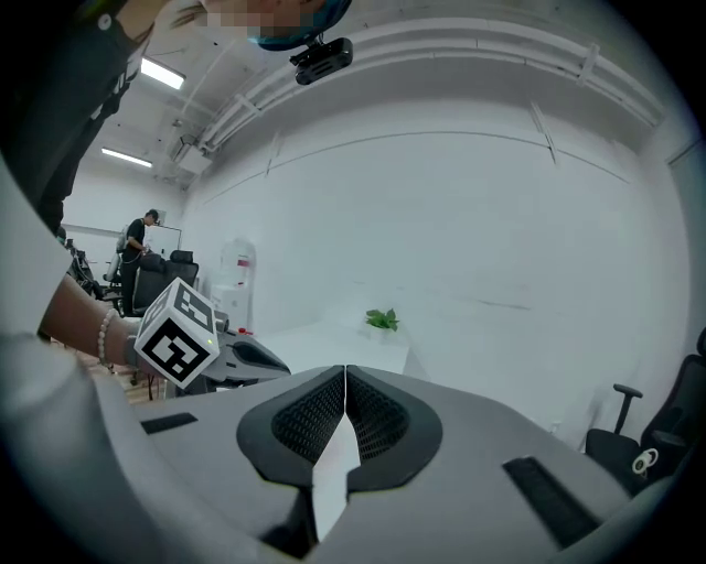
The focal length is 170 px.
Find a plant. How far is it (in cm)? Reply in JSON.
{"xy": [381, 320], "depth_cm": 85.0}
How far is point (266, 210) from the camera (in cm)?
142.1
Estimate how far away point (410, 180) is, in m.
0.897
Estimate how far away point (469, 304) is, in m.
0.761
